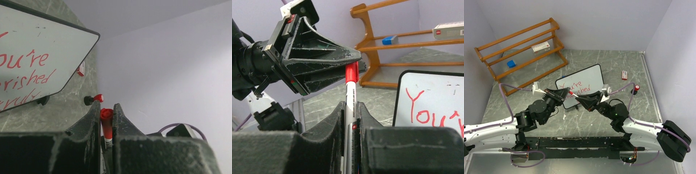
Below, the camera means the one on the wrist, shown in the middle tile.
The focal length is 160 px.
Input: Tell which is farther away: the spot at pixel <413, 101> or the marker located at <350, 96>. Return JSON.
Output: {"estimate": "spot at pixel <413, 101>"}
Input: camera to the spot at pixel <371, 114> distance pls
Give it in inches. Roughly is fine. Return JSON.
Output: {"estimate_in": 20}
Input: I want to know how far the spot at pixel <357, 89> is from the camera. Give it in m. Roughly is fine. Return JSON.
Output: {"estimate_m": 0.69}
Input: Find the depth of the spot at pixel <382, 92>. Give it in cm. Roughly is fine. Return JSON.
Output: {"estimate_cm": 60}
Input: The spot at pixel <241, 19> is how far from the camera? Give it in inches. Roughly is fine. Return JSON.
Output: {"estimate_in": 23}
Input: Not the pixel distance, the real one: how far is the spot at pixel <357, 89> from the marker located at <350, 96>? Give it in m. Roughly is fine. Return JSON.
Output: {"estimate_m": 0.54}
